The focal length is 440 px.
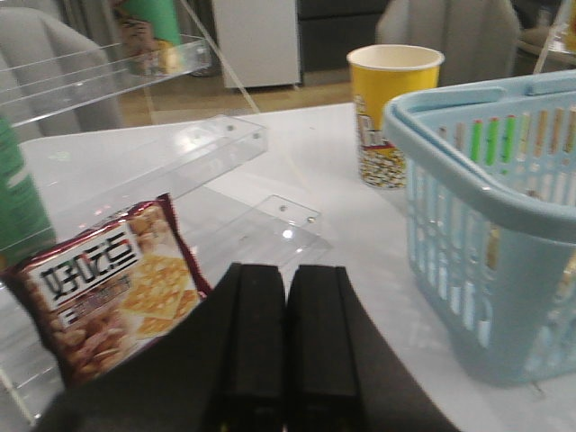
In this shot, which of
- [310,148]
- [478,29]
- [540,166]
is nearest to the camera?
[540,166]

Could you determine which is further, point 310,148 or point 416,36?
point 416,36

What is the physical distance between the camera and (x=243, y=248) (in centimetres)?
53.6

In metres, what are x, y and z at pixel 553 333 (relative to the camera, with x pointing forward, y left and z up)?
(0.323, -0.192, -0.100)

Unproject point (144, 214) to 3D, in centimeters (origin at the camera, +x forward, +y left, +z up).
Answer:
(38.3, 12.5, -1.6)

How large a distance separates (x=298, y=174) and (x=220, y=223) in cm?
16.8

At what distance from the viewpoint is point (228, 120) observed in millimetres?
533

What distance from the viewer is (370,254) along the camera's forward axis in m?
0.516

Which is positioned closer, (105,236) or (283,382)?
(283,382)

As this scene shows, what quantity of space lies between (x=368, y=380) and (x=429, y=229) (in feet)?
1.126

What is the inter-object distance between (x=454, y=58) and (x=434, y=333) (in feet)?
4.981

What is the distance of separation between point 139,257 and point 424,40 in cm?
159.0

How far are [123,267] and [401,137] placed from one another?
25.2 centimetres

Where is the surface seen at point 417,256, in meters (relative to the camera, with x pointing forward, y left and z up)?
(0.443, -0.129, -0.060)

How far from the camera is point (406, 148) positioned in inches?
13.91

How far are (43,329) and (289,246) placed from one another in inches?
10.89

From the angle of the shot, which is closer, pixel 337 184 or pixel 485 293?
pixel 485 293

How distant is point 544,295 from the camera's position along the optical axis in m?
0.294

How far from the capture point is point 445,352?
39.2 centimetres

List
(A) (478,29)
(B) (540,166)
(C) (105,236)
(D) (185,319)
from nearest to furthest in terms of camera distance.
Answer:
(D) (185,319), (C) (105,236), (B) (540,166), (A) (478,29)

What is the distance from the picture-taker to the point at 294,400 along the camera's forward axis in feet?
0.243

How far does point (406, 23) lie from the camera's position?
5.385 ft

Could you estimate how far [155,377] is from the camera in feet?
0.226
